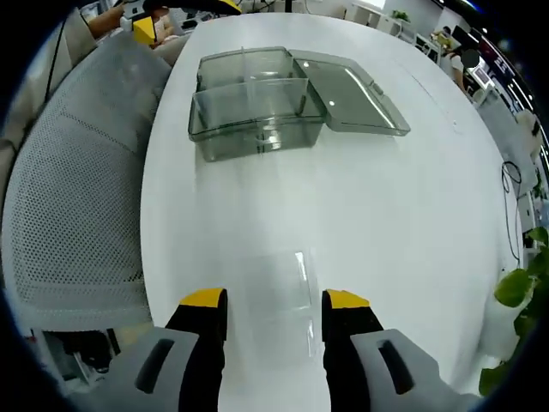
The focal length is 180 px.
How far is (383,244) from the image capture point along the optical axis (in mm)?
147

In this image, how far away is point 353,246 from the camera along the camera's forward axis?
0.147m

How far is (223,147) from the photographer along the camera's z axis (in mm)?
145

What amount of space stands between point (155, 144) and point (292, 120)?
0.545 ft

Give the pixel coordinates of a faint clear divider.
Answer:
[286, 275]

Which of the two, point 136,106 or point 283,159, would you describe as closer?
point 283,159

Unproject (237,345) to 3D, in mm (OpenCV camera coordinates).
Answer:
(-32, 114, 119)

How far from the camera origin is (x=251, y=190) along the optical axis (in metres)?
0.160

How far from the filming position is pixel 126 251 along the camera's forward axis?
0.434 feet

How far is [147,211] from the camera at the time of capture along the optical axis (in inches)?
5.95

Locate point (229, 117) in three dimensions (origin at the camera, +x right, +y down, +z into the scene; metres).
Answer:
(-0.050, -0.101, 0.175)

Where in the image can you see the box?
[253,108]

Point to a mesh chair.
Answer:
[74,215]

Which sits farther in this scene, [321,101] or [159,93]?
[159,93]

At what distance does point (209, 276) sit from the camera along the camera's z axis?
0.447 ft

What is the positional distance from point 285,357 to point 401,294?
0.404 feet

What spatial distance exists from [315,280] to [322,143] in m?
0.135

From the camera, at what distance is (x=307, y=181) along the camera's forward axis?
16.4 cm

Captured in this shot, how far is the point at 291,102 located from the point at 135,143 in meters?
0.223

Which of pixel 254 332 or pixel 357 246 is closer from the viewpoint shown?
pixel 254 332
